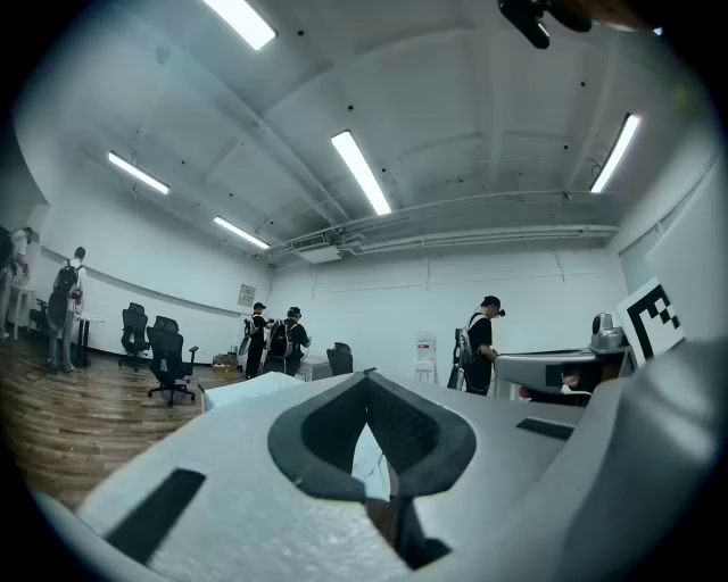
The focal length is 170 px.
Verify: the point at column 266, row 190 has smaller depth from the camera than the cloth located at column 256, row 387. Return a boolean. false
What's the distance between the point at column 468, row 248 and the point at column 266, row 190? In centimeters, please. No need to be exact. 373 cm
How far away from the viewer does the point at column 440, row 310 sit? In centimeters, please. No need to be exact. 270 cm
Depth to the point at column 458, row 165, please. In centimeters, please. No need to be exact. 214 cm
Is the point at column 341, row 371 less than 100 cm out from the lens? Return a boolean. false
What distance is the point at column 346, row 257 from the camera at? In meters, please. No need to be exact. 3.89 m
